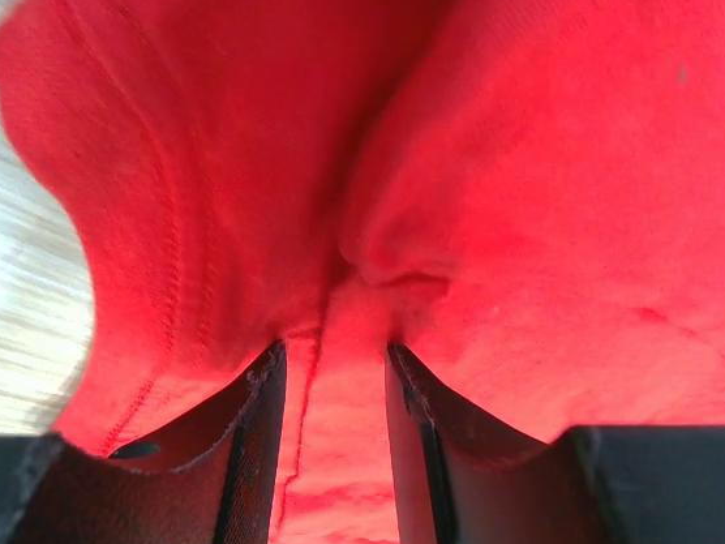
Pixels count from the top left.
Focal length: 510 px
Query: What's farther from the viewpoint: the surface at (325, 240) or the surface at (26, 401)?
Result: The surface at (26, 401).
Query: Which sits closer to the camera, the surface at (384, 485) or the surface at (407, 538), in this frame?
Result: The surface at (407, 538).
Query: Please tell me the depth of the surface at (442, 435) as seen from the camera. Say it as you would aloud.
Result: Three inches.
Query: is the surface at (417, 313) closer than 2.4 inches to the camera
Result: Nope.
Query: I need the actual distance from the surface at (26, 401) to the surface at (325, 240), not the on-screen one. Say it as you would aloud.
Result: Four inches.
